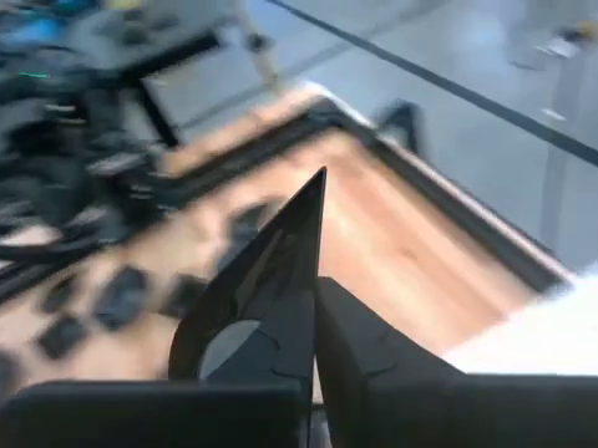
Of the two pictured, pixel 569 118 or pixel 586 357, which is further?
pixel 569 118

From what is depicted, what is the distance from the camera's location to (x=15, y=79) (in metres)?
0.41

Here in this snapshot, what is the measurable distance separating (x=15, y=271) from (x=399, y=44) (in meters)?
2.56

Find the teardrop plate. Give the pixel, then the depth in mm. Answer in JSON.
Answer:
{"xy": [252, 286], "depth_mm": 136}

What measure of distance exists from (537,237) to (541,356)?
133.5 cm

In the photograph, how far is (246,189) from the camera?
24.97 inches

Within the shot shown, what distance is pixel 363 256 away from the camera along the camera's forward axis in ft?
1.59

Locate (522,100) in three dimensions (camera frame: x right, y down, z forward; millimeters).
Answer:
(1014, -564, 1896)

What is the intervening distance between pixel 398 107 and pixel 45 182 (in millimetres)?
471

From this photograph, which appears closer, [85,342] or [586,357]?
[586,357]

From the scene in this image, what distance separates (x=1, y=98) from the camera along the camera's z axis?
0.40 metres

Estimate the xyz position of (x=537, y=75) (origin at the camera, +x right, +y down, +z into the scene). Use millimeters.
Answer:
(1137, -711, 1995)

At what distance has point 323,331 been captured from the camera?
0.09 m

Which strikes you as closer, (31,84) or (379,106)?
(31,84)

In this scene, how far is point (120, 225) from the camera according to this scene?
0.62m

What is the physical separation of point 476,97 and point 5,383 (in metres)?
2.12

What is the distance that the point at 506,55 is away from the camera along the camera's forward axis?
86.10 inches

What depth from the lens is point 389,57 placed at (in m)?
2.51
